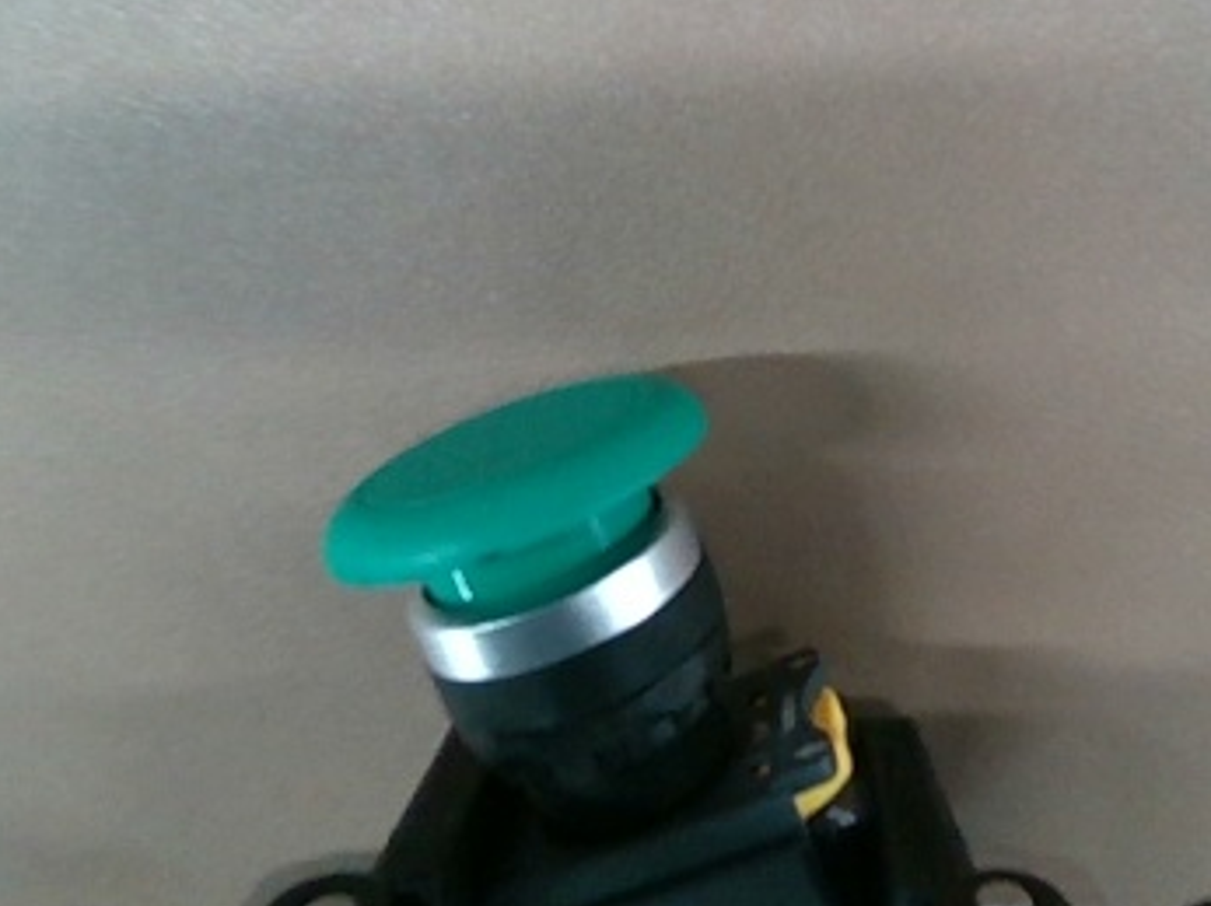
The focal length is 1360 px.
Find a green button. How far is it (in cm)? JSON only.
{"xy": [530, 498], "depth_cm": 12.9}
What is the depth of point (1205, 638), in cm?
15.0
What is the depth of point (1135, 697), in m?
0.15
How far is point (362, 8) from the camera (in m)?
0.15
